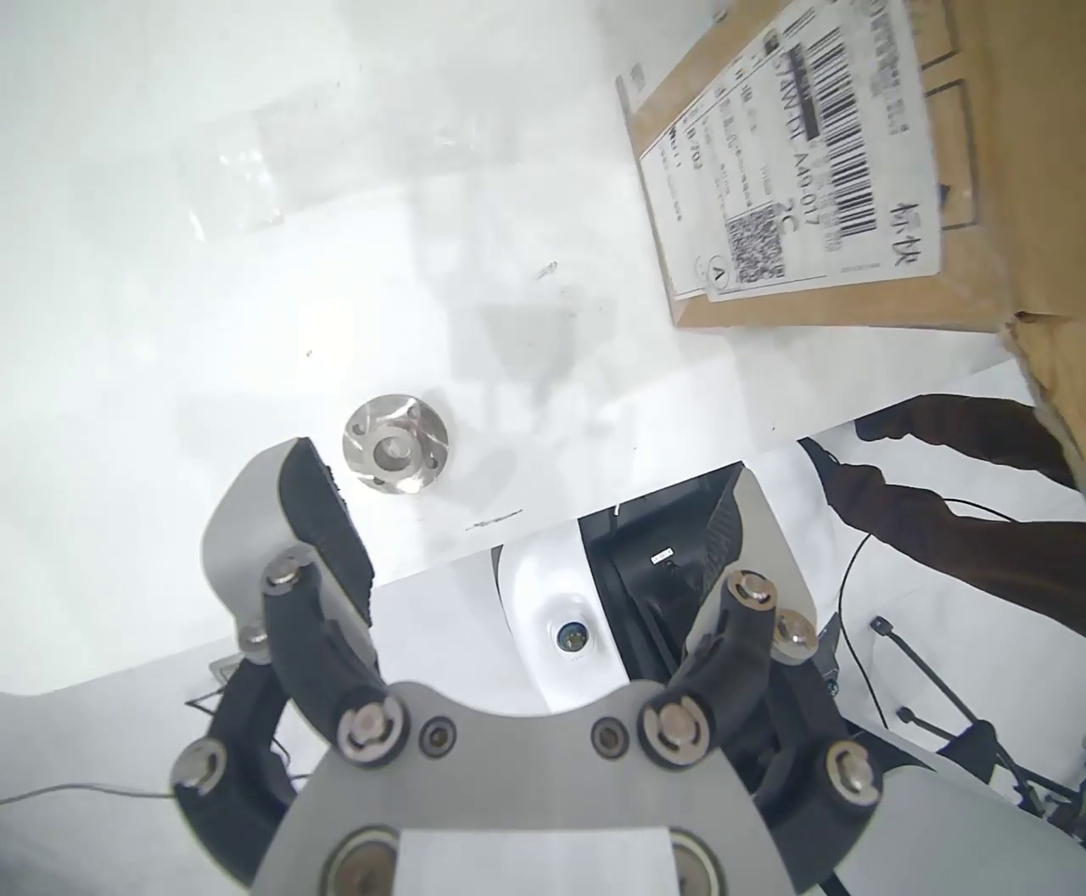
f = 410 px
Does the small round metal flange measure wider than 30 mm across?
Yes.
